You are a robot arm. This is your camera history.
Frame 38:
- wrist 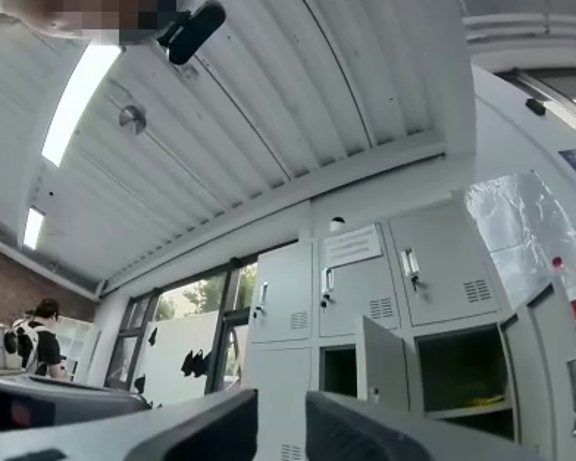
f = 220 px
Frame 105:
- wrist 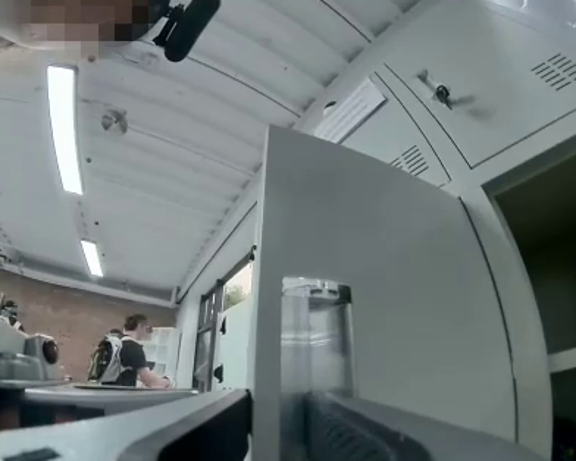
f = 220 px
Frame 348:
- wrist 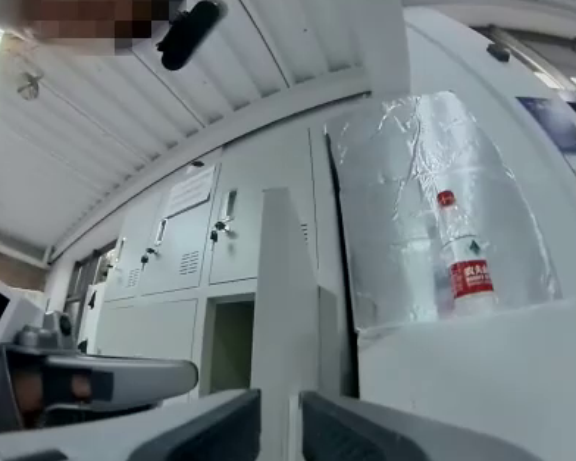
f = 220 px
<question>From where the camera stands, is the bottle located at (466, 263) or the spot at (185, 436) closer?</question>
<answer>The spot at (185, 436)</answer>
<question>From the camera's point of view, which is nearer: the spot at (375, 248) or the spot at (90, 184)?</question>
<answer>The spot at (375, 248)</answer>
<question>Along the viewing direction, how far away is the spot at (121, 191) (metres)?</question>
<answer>Approx. 2.06 meters</answer>
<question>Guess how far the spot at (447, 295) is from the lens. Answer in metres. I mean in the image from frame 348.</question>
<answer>Approx. 0.34 meters</answer>
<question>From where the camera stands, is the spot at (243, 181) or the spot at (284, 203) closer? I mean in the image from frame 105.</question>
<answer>The spot at (284, 203)</answer>
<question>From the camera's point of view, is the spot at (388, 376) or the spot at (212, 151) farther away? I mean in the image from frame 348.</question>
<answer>The spot at (212, 151)</answer>
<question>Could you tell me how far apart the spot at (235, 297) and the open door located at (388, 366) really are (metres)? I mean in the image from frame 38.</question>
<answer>Approx. 1.88 meters</answer>
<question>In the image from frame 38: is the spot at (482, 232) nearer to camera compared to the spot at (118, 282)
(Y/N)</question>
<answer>Y</answer>
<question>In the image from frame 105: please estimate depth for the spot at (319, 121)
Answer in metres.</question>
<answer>Approx. 1.48 meters</answer>
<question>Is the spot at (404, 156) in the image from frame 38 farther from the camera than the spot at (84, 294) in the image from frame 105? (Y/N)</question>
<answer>N</answer>
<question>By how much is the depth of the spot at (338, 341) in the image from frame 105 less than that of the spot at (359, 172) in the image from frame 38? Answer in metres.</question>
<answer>1.58 meters</answer>
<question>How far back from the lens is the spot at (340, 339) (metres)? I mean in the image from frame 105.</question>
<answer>Approx. 0.10 meters</answer>
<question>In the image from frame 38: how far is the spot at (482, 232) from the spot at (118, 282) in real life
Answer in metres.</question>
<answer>Approx. 4.55 meters</answer>
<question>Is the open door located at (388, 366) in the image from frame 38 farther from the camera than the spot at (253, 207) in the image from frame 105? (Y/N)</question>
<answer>N</answer>
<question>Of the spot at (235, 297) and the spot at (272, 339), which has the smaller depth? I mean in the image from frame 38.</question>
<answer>The spot at (272, 339)</answer>
